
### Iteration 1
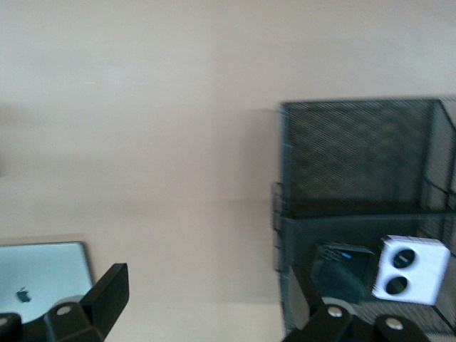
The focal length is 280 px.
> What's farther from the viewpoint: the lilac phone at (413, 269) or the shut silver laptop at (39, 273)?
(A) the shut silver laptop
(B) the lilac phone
(A) the shut silver laptop
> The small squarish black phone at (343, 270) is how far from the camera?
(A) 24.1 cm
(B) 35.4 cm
(B) 35.4 cm
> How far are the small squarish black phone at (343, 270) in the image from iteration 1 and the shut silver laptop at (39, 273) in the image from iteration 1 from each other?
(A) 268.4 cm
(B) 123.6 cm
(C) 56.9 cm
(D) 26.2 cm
(C) 56.9 cm
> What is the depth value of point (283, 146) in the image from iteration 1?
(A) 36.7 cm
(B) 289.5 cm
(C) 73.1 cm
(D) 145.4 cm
(A) 36.7 cm

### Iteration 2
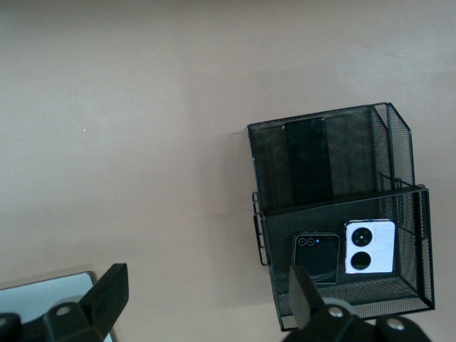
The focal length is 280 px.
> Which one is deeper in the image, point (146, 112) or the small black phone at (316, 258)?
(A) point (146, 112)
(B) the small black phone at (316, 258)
(A) point (146, 112)
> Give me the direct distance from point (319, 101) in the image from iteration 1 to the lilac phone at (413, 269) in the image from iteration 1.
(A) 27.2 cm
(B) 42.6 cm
(A) 27.2 cm
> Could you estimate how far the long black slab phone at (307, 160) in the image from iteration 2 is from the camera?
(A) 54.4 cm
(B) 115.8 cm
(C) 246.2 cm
(A) 54.4 cm
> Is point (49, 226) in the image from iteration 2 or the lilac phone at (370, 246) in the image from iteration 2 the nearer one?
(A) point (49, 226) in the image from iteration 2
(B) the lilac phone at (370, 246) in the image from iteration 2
(B) the lilac phone at (370, 246) in the image from iteration 2
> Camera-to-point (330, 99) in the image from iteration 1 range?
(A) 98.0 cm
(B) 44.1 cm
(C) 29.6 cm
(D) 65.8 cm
(B) 44.1 cm
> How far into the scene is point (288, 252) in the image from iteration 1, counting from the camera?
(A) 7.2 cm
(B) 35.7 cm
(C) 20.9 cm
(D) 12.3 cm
(B) 35.7 cm
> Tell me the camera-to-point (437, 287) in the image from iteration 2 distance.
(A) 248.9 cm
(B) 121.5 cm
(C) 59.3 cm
(C) 59.3 cm
